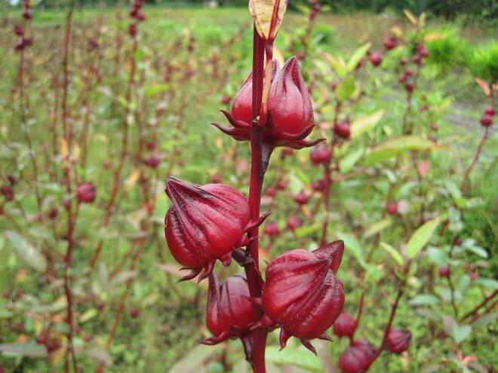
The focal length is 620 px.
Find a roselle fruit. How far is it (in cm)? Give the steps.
Pixel: (304, 292)
Edge pixels: (282, 347), (319, 247)
Size in the image = sqrt((319 - 282)^2 + (347 - 247)^2) = 107 px
True size ≈ 4.6 cm
Depth = focal length * true size / size in the image = 620 * 4.6 / 107 = 26.7 cm
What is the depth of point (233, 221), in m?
0.263
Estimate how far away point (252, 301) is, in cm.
27.5
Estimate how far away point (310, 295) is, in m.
0.265
